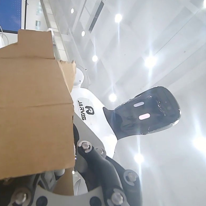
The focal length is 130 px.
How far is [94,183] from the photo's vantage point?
2.88 inches

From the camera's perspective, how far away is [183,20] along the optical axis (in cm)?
355.3

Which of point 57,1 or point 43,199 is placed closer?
point 43,199

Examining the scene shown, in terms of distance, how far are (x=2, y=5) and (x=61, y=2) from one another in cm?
483.1

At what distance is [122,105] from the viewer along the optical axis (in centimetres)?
55.5

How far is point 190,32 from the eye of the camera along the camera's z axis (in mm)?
3492

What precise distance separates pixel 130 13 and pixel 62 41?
3.161 m

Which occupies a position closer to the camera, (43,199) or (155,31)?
(43,199)

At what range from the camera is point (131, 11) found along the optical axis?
14.500 ft

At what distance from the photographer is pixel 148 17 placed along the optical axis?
412.0cm

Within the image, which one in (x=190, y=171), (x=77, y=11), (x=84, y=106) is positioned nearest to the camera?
(x=84, y=106)

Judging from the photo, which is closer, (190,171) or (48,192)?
(48,192)

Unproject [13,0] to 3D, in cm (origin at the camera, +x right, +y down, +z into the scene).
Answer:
(-166.2, -200.3, 211.7)

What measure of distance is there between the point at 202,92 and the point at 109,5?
4073mm

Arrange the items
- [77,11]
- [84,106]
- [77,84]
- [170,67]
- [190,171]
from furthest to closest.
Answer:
[77,11] > [170,67] > [190,171] > [77,84] > [84,106]

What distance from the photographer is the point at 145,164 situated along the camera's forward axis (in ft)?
13.676

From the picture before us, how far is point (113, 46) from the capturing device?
492.2 cm

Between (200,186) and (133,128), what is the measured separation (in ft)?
12.347

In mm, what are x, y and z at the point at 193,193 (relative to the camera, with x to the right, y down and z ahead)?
(2142, 2108, 3178)

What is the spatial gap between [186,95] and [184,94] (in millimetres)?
46

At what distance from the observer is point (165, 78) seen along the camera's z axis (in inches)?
155.50

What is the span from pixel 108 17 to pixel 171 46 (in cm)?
248.1

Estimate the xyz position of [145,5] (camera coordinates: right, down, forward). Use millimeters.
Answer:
(1220, -2826, 4125)
